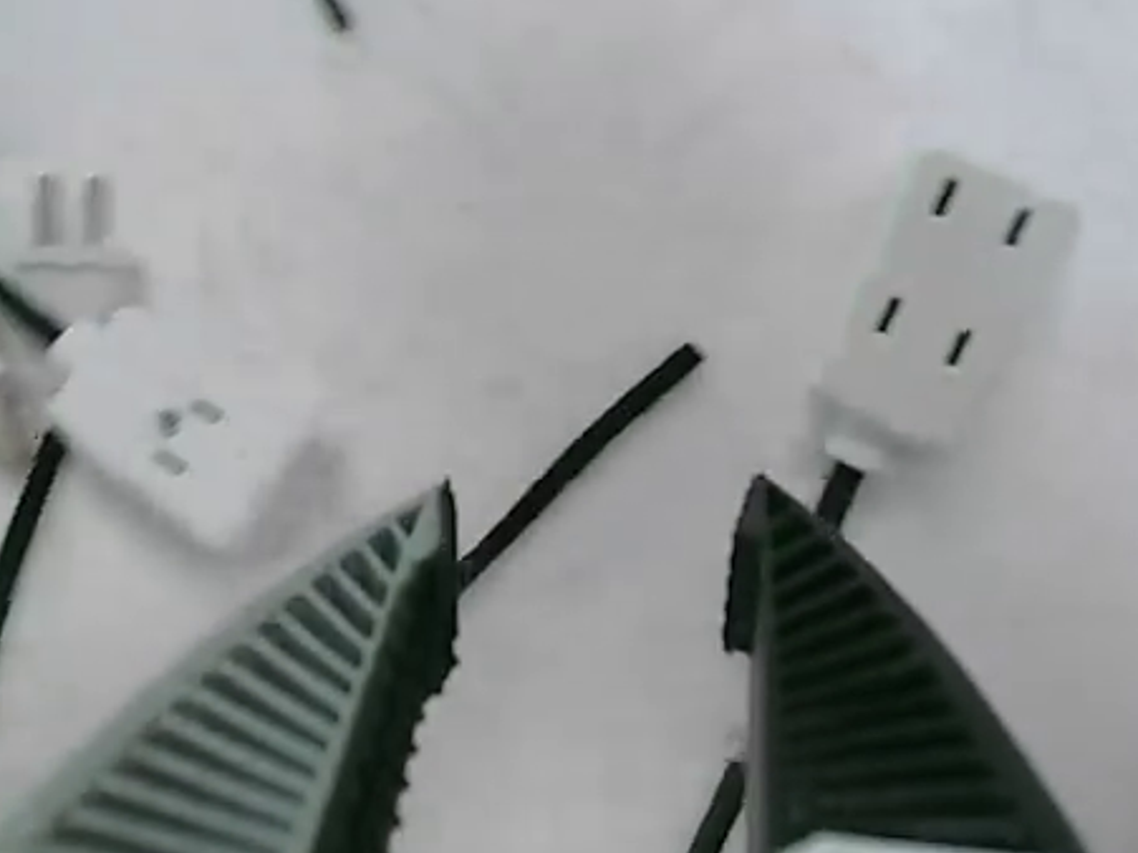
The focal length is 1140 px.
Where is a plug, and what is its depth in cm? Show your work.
Position in the image: (980, 248)
Edges: (881, 465), (1006, 178)
Span in the image = √((1006 - 881)² + (465 - 178)²) = 313 px
Actual span ≈ 5.2 cm
Distance from the camera = focal length × actual span / span in the image = 1140 × 5.2 / 313 = 18.9 cm
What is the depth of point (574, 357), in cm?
20.0
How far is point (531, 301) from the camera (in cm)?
20.2
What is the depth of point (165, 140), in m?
0.213
